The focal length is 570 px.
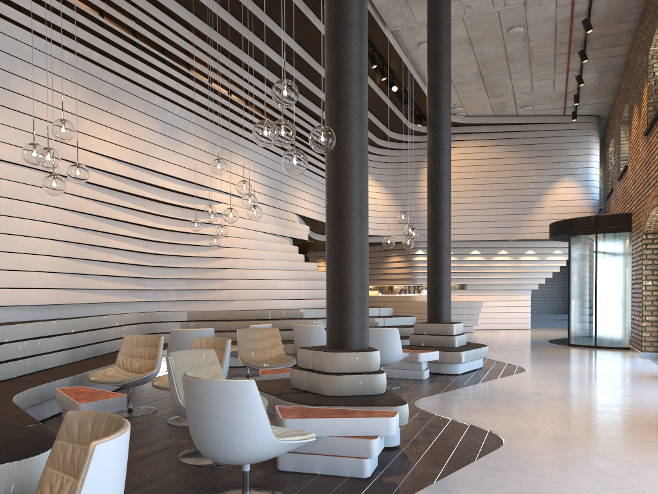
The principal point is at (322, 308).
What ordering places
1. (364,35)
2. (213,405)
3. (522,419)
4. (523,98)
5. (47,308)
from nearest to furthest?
(213,405) → (364,35) → (522,419) → (47,308) → (523,98)

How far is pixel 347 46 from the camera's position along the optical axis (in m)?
4.73

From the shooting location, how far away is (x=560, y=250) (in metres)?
17.3

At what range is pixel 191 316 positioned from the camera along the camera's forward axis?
31.1 feet

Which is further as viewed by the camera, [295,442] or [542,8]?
[542,8]

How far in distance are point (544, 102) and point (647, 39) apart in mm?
5199

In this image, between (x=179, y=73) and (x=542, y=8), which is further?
(x=542, y=8)

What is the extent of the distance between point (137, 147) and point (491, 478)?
6.09 meters

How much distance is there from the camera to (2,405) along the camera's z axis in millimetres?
4208

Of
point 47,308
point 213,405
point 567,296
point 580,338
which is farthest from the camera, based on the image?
point 567,296

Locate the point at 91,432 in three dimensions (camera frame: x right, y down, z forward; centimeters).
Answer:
(-84, 45, 207)

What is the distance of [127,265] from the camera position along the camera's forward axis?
316 inches

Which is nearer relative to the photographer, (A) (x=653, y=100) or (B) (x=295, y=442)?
(B) (x=295, y=442)

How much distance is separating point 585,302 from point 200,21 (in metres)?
9.22

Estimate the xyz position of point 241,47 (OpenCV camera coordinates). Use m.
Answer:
(-1.39, -4.47, 9.74)

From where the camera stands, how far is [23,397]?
487 centimetres

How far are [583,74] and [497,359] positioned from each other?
24.5 ft

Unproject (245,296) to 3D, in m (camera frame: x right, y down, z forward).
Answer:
(-1.33, -0.21, 9.85)

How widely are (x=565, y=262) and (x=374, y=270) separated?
588 cm

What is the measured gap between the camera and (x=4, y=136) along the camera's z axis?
562cm

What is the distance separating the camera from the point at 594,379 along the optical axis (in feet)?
25.3

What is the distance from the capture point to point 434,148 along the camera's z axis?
8.85m

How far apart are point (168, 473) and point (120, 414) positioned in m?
2.03
